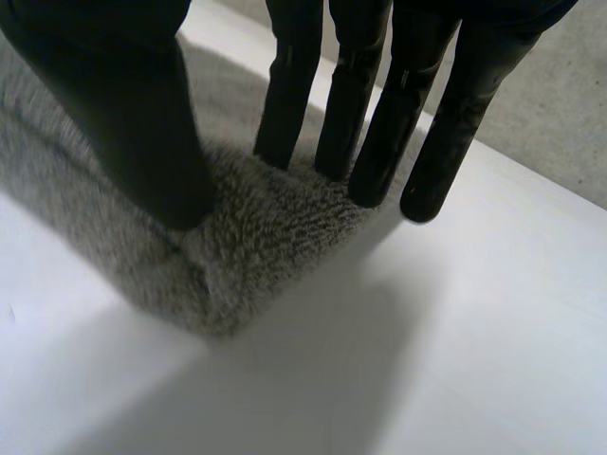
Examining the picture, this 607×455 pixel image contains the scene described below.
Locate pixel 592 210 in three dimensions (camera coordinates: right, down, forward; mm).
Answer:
(397, -18, 503)

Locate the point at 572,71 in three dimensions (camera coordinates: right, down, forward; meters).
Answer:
(0.380, -0.214, 0.517)

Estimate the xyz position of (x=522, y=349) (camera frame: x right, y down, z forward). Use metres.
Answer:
(0.114, 0.064, 0.190)

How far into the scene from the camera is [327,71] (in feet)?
2.052

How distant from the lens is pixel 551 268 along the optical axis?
0.887 feet

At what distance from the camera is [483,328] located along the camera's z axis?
0.637 feet

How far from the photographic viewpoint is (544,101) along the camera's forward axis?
21.42 inches

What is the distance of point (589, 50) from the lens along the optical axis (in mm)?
502

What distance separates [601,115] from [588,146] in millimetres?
43

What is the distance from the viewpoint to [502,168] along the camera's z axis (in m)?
0.516

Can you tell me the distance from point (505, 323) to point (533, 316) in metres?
0.028

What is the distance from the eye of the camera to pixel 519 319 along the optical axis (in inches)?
8.22

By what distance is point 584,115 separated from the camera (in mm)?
522

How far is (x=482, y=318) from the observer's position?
199mm
